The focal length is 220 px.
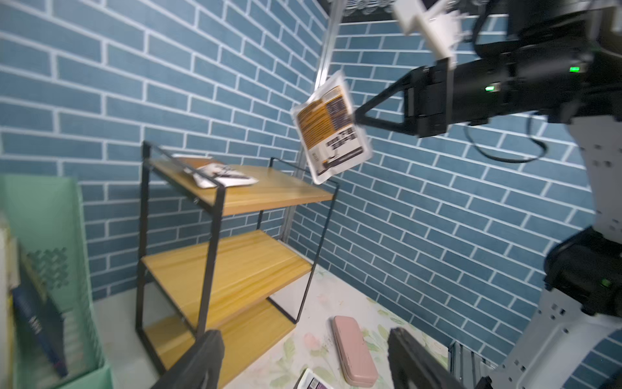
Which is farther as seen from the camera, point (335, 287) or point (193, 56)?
point (335, 287)

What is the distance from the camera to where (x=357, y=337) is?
0.548 m

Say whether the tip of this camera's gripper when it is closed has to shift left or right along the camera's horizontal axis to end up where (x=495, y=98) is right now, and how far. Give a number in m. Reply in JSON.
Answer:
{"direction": "right", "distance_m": 0.184}

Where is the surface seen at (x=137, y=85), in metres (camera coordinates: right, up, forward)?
(-0.330, 0.227, 0.429)

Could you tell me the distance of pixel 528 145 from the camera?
54.8 cm

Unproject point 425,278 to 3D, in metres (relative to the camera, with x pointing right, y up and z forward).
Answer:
(0.400, -0.217, 0.717)

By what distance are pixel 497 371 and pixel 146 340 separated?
65.7 centimetres

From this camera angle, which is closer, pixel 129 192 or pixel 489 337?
pixel 129 192

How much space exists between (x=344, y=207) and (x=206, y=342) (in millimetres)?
792

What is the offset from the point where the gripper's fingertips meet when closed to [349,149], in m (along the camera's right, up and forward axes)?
(0.061, 0.123, 0.197)

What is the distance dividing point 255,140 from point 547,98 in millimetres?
661

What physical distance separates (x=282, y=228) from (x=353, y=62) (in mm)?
677

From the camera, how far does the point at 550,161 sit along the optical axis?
533 mm

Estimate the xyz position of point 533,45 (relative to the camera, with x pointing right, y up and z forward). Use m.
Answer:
(0.208, 0.139, 0.198)

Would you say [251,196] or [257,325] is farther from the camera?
[257,325]

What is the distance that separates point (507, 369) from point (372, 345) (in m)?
0.281

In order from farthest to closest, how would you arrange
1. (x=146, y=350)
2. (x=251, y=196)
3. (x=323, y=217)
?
1. (x=323, y=217)
2. (x=146, y=350)
3. (x=251, y=196)

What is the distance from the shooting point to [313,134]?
1.013 ft

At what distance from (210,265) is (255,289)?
150mm

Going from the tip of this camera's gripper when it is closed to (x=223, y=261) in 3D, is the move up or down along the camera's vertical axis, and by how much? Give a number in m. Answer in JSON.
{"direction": "down", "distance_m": 0.048}

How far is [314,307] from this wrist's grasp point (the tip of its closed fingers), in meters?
0.600

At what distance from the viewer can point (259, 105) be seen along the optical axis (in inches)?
26.91

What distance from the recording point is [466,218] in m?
0.639

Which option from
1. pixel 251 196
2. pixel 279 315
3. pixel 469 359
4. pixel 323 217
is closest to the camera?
pixel 251 196

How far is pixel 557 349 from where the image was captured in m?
0.319

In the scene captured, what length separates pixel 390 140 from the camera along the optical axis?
2.398 ft

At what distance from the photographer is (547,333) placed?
33.2cm
